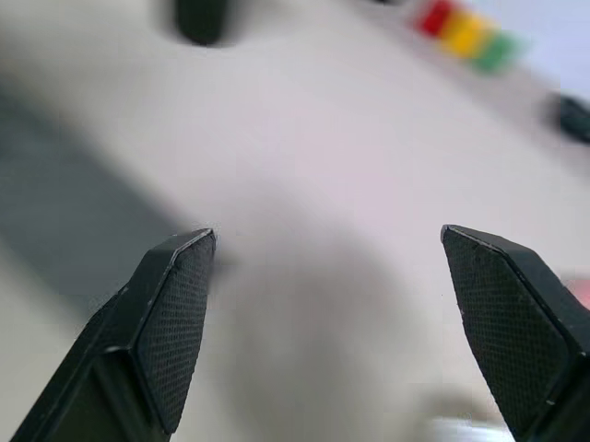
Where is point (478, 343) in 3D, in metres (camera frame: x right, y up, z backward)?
(0.042, -0.028, -0.081)

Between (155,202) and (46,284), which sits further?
(155,202)

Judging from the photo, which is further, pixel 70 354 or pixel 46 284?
pixel 46 284

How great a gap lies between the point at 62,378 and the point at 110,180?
16.3 cm

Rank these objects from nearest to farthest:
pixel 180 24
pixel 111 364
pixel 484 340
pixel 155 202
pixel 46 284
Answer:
1. pixel 111 364
2. pixel 484 340
3. pixel 46 284
4. pixel 155 202
5. pixel 180 24

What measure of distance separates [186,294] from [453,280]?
68mm

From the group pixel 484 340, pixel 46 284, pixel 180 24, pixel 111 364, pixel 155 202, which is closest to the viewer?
pixel 111 364

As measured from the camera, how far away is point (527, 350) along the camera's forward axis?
0.211ft

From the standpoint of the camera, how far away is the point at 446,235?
0.335ft

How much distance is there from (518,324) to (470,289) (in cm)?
1.9

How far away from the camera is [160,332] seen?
65 mm

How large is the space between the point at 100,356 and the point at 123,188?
0.158 m

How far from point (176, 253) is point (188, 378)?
0.028 m

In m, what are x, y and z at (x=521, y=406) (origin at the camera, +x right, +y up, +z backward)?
(0.042, -0.034, -0.066)

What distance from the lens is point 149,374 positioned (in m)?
0.061

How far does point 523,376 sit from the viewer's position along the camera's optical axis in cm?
6.5

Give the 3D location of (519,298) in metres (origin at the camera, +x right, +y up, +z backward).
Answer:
(0.042, -0.014, -0.067)

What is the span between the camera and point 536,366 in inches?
2.45

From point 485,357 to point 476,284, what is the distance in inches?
0.62

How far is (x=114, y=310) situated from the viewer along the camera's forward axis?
62 mm

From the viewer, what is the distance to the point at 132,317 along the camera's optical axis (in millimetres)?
61

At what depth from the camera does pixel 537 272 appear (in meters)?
0.068

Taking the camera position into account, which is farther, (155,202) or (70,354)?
(155,202)
